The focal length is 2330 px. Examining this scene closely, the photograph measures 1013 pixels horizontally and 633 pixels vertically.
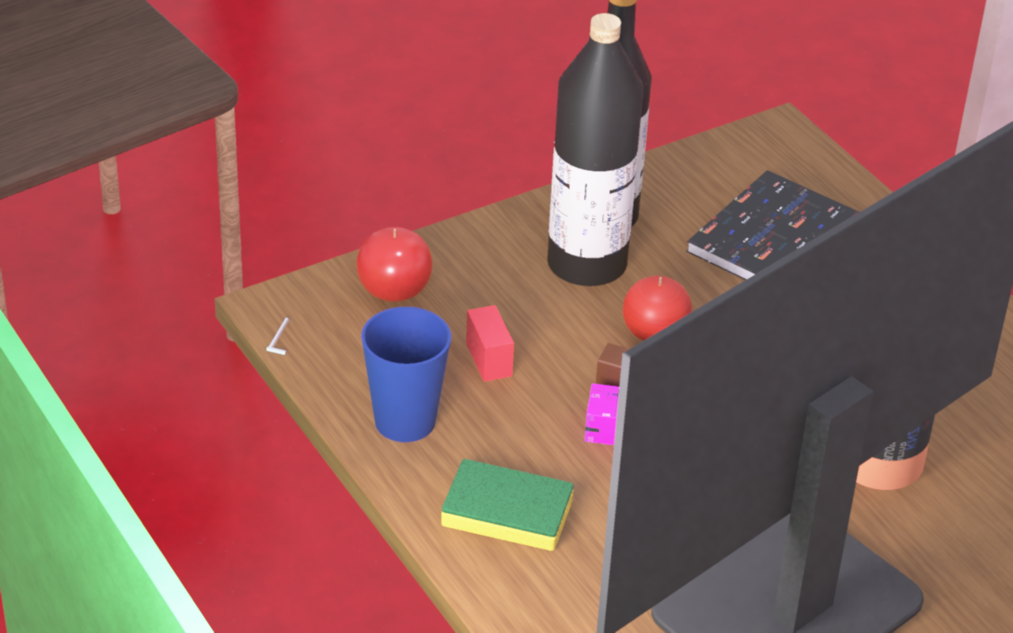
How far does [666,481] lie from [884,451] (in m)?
0.457

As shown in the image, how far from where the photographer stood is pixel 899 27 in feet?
14.101

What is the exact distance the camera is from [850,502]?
2074 millimetres

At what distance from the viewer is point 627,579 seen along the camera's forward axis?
1916 mm

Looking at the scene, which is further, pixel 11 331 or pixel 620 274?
pixel 620 274

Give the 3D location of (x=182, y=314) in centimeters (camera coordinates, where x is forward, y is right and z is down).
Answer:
(361.3, -50.2, -0.3)

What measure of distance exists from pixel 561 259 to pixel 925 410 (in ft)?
1.668

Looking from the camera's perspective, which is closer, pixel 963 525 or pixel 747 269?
pixel 963 525

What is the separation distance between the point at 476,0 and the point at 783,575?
2371mm

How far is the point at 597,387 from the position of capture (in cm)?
233.9

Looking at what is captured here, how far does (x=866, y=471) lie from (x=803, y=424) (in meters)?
0.319

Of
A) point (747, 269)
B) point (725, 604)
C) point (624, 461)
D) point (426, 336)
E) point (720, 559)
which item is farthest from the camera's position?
point (747, 269)

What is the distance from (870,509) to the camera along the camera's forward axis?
7.466 ft

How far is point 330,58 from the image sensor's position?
4.152 m

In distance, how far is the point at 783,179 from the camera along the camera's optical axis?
265.0cm

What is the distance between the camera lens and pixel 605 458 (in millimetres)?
2316

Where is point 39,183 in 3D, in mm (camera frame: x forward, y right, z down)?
(3140, -629, -178)
